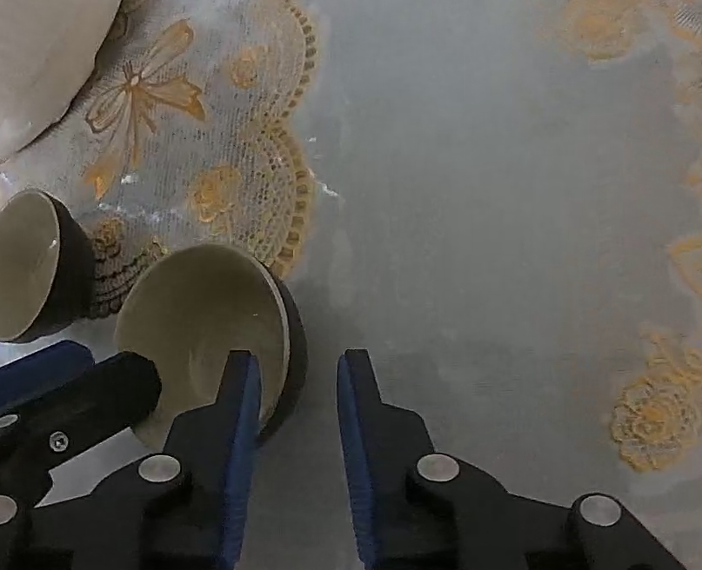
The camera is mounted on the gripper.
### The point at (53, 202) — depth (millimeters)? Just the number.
169

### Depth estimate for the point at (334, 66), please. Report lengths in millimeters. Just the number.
177

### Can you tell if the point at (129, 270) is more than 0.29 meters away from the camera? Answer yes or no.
no

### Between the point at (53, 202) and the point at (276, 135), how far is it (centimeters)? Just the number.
8.5

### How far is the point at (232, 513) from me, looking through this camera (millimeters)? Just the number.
76

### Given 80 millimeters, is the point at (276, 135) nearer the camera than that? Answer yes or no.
no

